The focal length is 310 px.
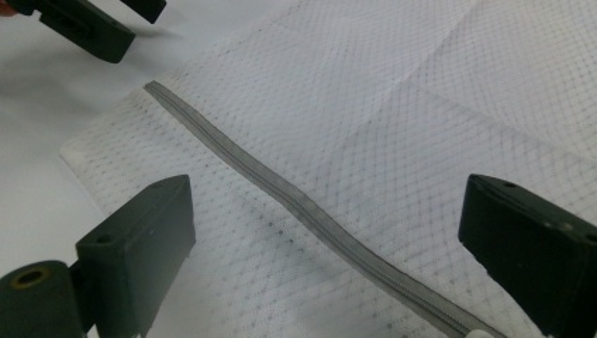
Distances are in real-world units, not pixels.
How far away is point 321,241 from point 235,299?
1.91 inches

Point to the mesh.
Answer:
(438, 99)

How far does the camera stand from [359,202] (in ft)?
0.537

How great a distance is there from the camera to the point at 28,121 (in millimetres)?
210

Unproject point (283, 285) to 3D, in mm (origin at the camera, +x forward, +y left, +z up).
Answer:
(142, 7, -54)

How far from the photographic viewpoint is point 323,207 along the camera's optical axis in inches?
6.41

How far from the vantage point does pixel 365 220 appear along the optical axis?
0.158m

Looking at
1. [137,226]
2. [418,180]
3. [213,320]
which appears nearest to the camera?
[137,226]

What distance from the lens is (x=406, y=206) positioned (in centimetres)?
16.1

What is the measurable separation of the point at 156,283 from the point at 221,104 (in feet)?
0.511

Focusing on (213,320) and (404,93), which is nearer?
(213,320)

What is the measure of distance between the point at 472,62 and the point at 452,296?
168 millimetres

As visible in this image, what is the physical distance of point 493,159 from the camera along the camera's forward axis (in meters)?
0.174

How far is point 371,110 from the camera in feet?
0.656

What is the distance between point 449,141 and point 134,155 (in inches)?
7.52

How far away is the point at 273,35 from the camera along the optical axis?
25.5cm

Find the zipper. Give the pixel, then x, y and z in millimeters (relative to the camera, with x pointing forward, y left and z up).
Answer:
(282,188), at (171, 9, -11)

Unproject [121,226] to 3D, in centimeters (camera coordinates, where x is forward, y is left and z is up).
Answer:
(6.5, 3.8, -1.2)

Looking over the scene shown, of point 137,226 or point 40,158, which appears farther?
point 40,158
